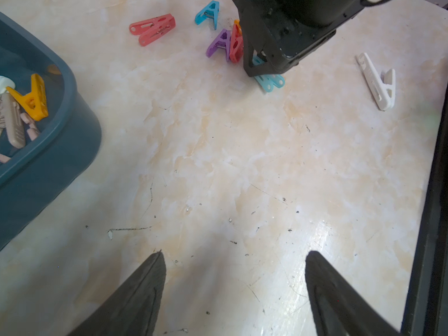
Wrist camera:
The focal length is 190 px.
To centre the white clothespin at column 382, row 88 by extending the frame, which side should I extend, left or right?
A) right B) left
A
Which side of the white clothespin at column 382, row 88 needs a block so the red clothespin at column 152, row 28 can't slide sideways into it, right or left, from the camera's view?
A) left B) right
A
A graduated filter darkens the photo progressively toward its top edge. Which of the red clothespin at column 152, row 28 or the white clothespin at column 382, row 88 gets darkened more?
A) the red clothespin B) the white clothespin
A
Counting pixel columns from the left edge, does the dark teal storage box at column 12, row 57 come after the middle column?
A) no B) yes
A
